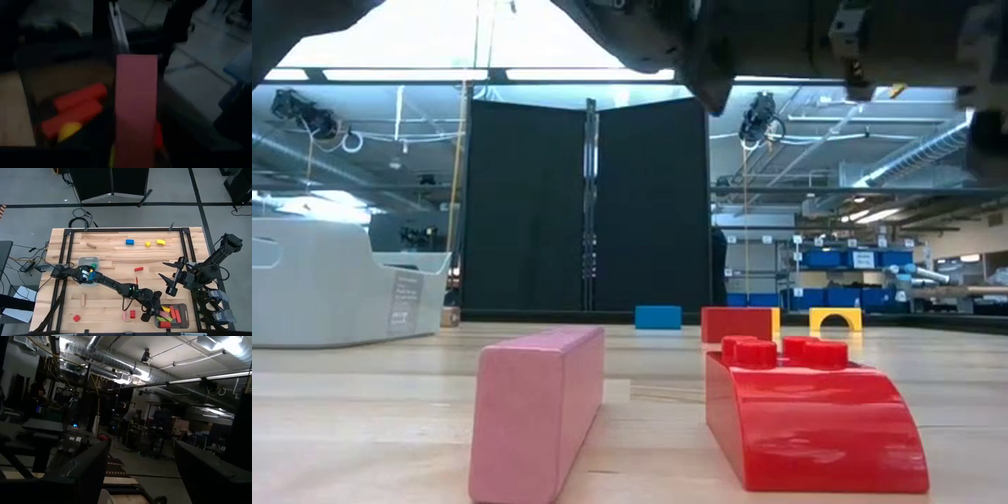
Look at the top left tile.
the pink bar at (x=137, y=110) separation from fingertips ... 2 centimeters.
